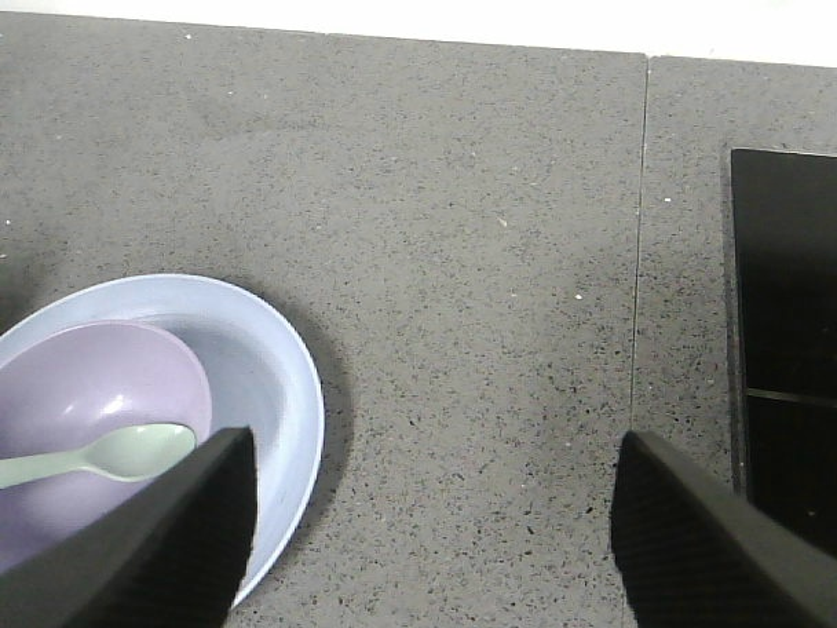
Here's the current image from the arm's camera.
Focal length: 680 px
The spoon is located 31 cm from the end effector's fingertips.
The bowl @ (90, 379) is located 35 cm from the end effector's fingertips.
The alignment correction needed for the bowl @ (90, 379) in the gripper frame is 20 cm to the left and 11 cm down.
